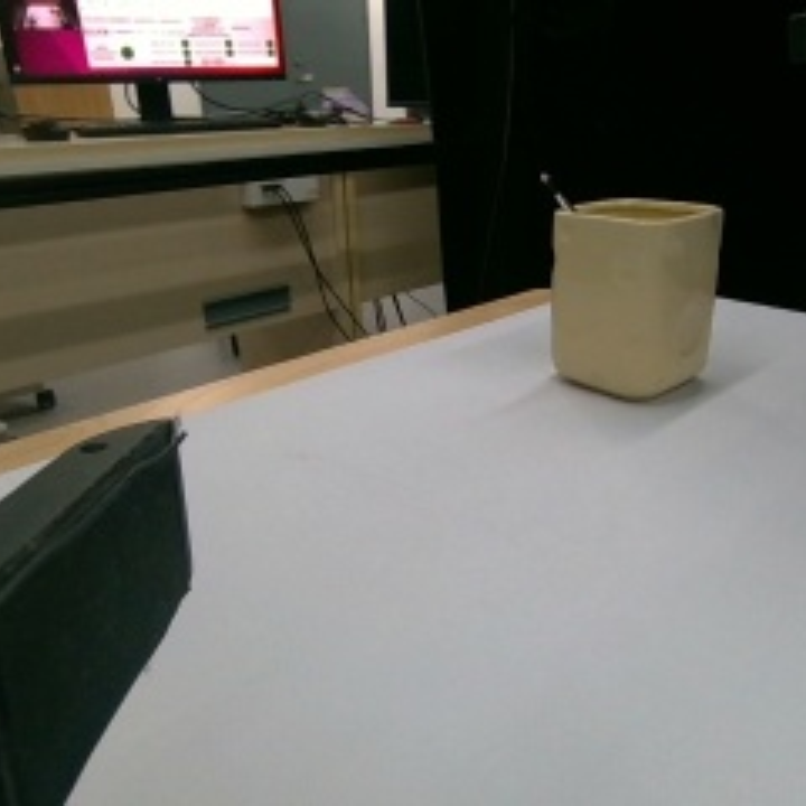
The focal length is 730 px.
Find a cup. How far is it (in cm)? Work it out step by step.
Position in the image: (636, 293)
Opposite edges: (551, 293), (712, 303)
Size in the image = √((712 − 551)² + (303 − 293)²) = 161 px
Physical size ≈ 9.6 cm
Distance from the camera = focal length × physical size / size in the image = 730 × 9.6 / 161 = 43.5 cm
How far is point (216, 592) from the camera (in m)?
0.281
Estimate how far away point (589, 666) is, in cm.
23.9
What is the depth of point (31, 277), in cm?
129.5
